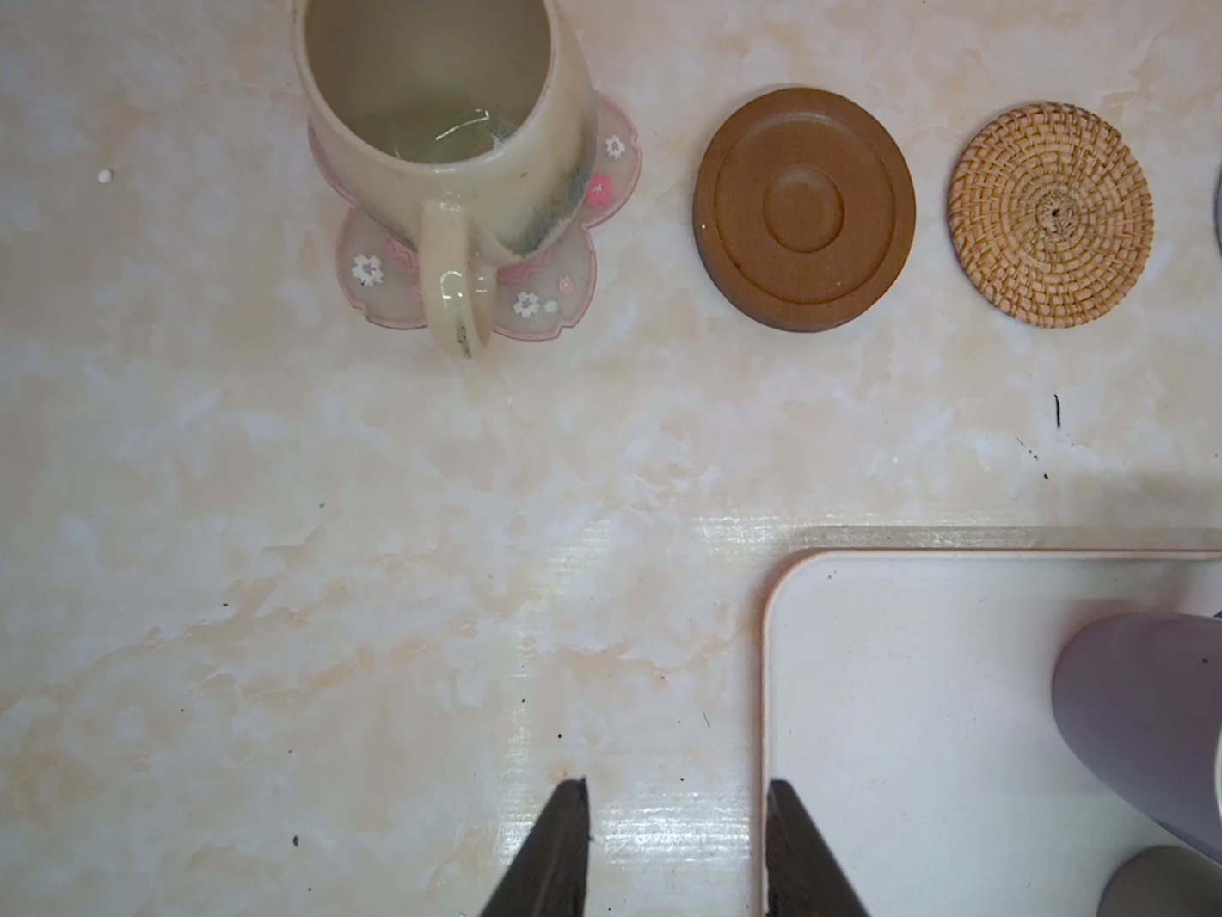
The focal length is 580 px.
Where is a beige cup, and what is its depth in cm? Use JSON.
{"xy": [443, 73], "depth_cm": 24.5}
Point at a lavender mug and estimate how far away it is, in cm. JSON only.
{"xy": [1212, 740], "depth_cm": 20.0}
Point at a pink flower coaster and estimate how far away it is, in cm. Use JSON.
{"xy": [546, 288], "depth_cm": 27.9}
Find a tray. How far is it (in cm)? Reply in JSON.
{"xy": [976, 833], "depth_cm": 27.8}
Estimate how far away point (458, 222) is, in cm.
19.8
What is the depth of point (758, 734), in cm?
27.6
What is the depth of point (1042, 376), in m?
0.295
